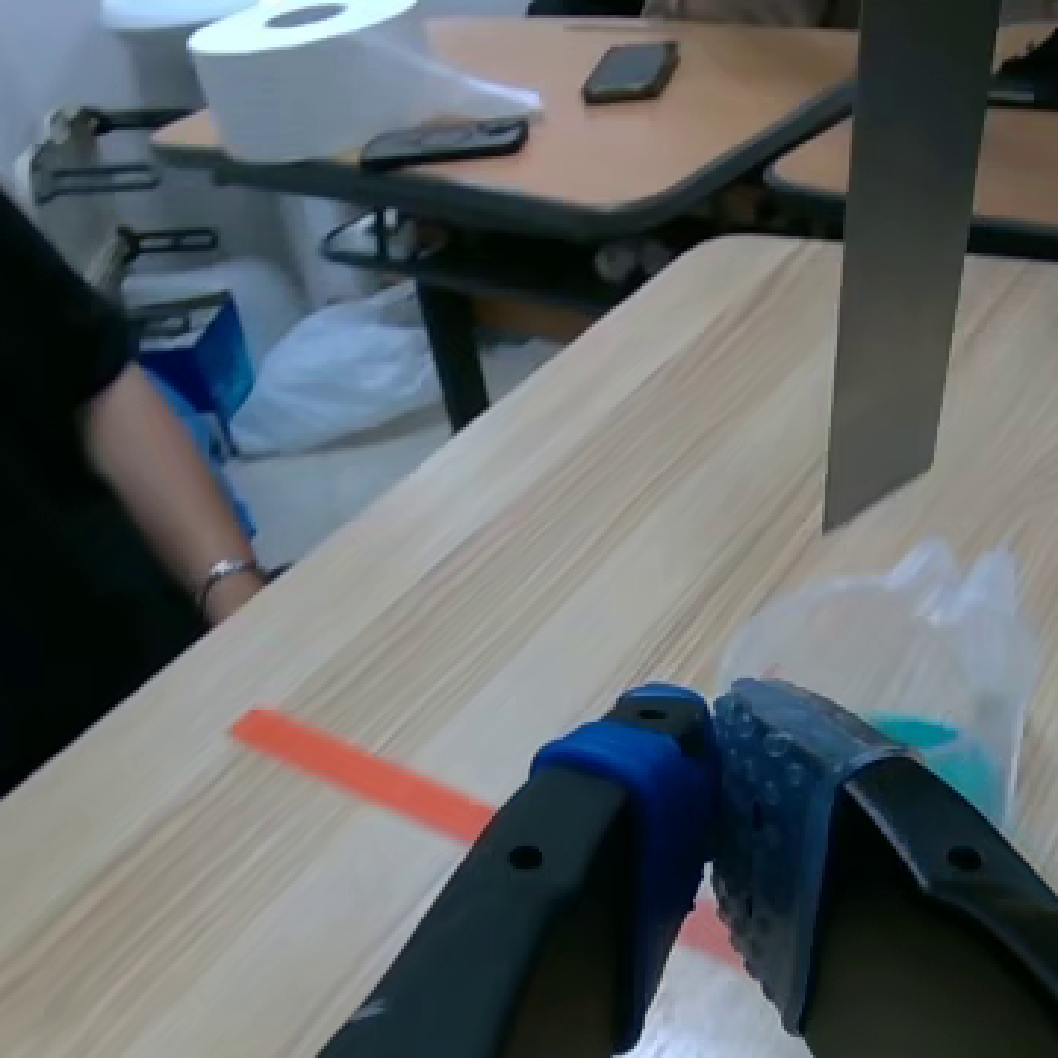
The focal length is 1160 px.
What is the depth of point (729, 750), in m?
0.113
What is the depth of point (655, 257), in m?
1.109
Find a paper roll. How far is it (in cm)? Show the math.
Location: (319, 72)
Edge pixels: (204, 93), (426, 48)
Apparent span = sqrt((426 - 204)^2 + (93 - 48)^2) = 227 px
True span ≈ 22.4 cm
Distance from the camera = focal length * true span / apparent span = 1160 * 22.4 / 227 = 114.5 cm
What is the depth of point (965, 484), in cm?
55.7
